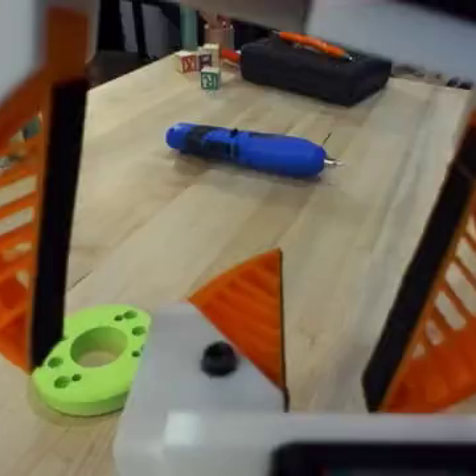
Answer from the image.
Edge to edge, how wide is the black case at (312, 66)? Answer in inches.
2.9

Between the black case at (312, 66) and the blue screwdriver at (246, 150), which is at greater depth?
black case

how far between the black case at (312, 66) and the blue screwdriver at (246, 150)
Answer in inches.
11.8

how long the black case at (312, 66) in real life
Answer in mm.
259

